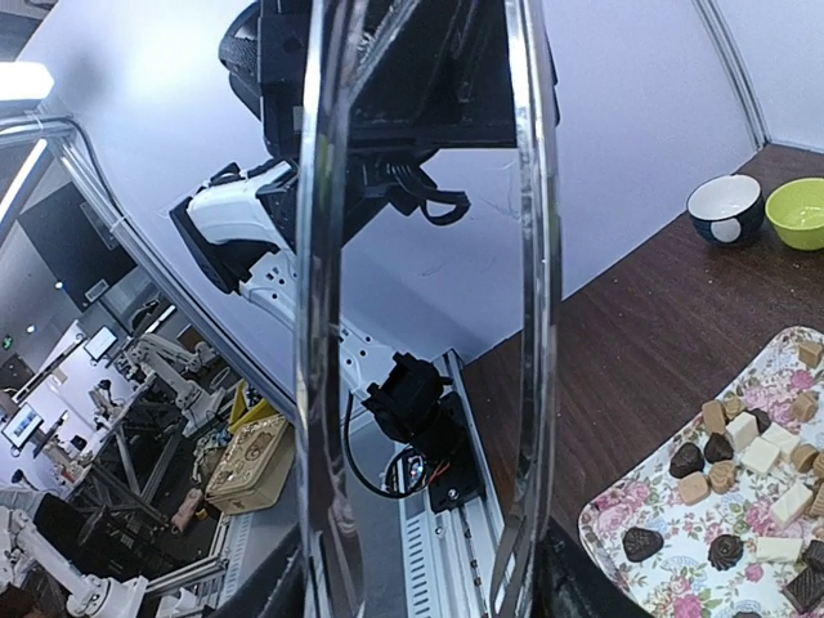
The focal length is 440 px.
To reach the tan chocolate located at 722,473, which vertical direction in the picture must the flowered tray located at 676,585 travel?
up
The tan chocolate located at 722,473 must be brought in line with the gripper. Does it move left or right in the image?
left
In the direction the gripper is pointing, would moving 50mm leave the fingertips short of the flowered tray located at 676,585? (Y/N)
Y
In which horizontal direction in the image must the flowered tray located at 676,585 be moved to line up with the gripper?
left
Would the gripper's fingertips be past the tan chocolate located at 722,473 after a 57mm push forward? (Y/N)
N
